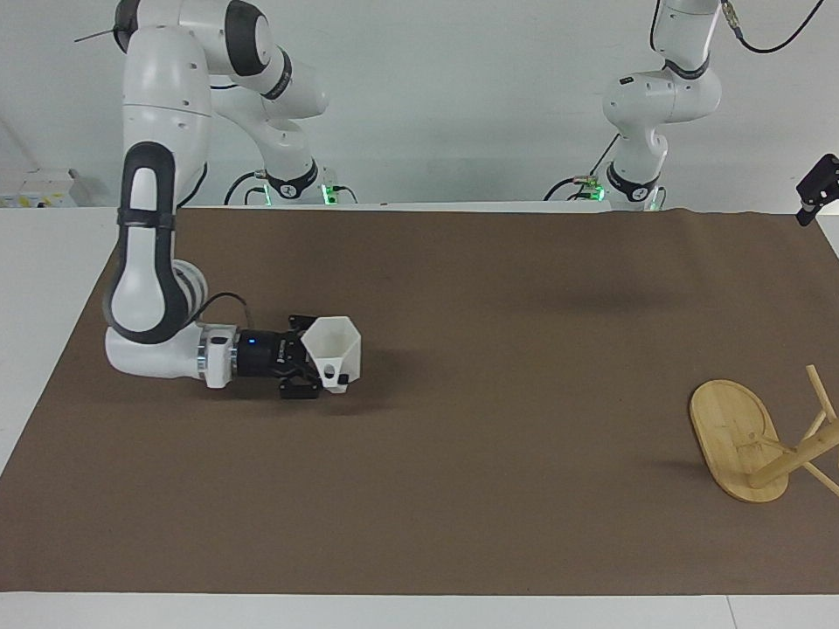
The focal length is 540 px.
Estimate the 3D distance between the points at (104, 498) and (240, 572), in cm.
26.3
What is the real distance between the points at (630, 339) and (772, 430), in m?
0.283
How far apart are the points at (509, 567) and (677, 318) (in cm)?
58.5
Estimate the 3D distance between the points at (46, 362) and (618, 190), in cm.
125.7
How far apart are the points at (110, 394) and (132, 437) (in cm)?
10.3
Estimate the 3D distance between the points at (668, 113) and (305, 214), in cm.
82.1
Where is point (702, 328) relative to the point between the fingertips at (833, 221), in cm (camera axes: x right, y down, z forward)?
-1.9, 15.2, 34.4
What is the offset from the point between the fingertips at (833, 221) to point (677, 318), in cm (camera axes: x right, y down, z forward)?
-6.5, 13.3, 35.1
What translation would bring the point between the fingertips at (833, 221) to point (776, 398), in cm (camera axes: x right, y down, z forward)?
7.5, 27.8, 25.4
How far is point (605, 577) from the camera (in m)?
0.797
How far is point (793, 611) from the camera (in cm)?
77.8
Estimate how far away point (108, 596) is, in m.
0.774
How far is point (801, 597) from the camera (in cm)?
79.0
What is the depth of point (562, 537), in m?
0.832
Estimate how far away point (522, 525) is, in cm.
84.2
